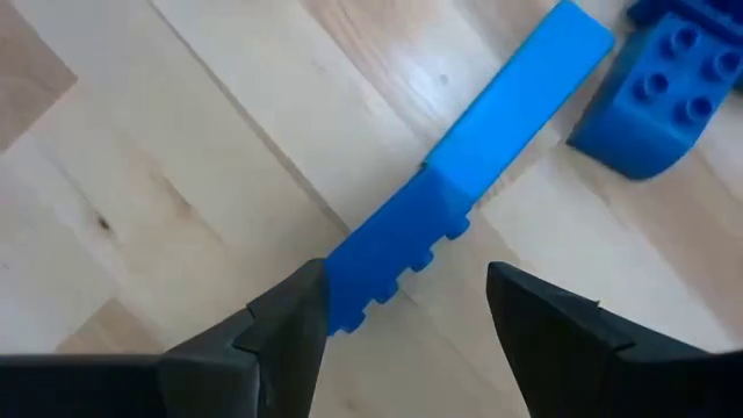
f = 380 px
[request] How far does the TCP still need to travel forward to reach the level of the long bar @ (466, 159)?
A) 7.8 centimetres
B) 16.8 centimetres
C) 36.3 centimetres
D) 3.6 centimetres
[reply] D) 3.6 centimetres
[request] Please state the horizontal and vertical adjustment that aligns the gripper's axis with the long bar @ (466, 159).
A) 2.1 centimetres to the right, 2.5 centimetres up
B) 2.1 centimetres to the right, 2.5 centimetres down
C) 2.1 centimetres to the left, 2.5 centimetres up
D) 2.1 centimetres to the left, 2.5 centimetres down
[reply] A) 2.1 centimetres to the right, 2.5 centimetres up
